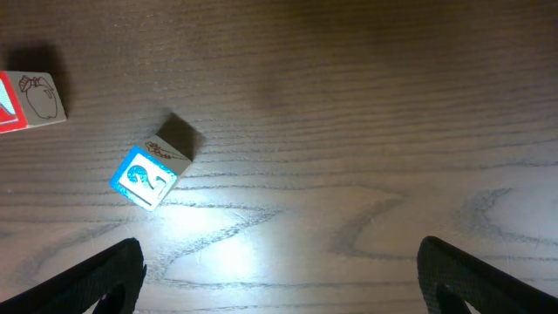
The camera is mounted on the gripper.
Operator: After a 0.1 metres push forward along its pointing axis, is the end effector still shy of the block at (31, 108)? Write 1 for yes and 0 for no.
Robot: 0
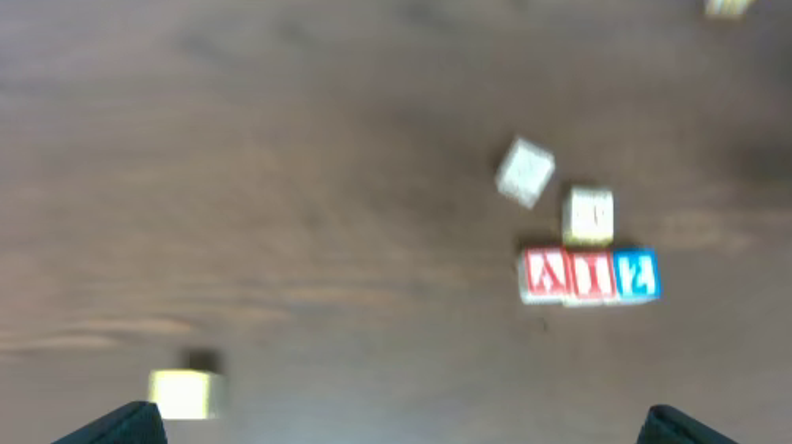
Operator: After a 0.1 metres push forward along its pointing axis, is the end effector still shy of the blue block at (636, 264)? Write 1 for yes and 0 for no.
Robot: 1
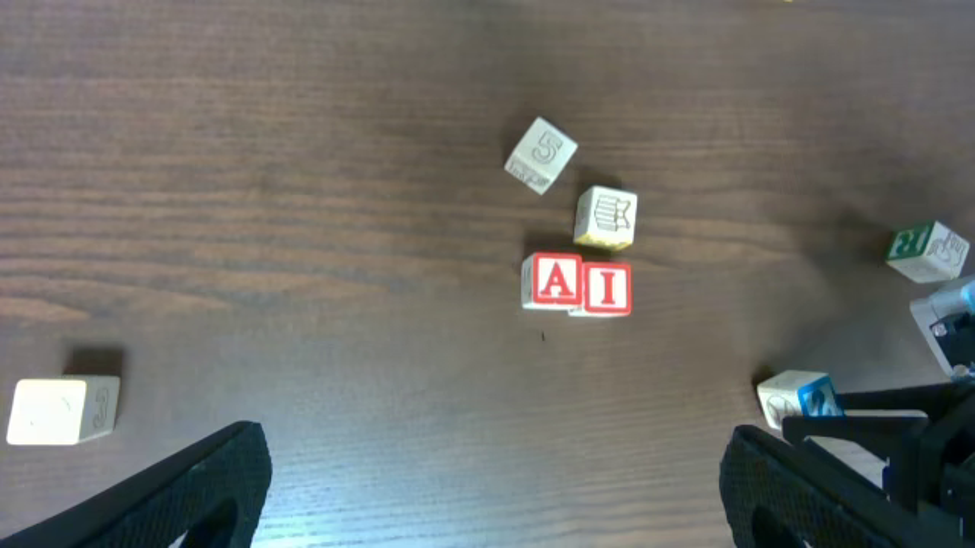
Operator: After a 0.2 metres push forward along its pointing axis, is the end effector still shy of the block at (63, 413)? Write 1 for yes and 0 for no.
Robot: 0
